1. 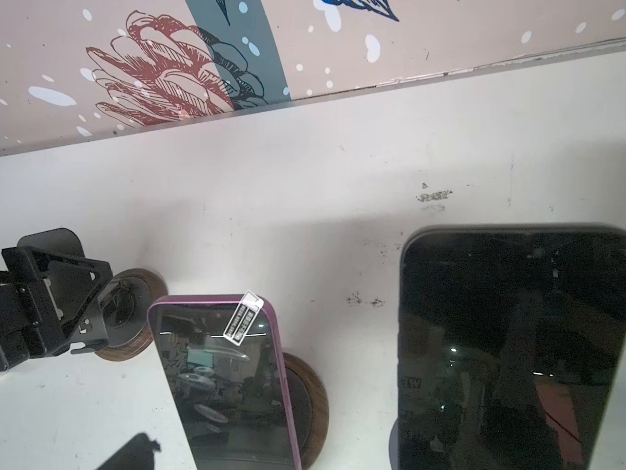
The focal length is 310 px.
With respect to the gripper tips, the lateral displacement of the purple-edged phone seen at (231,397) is 4.1 cm left.
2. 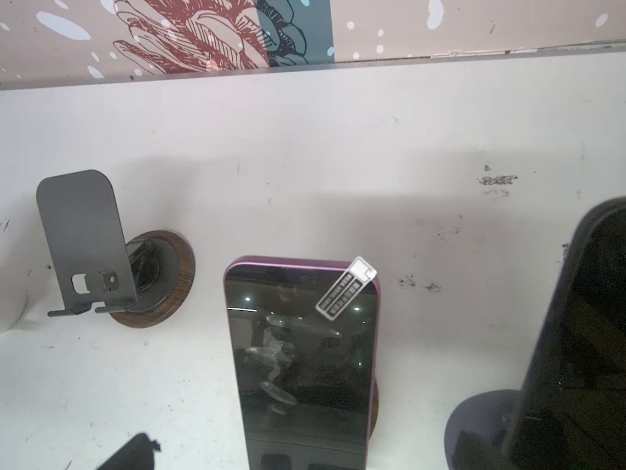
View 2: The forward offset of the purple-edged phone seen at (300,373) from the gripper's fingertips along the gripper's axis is 5.5 cm.
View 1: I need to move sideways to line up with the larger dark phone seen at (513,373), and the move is 7.8 cm right.
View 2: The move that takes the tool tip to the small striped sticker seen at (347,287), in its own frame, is 1.8 cm right, 2.3 cm up and 5.2 cm forward.
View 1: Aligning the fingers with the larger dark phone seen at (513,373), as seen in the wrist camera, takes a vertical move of 0.4 cm up.
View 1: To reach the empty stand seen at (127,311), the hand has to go left.
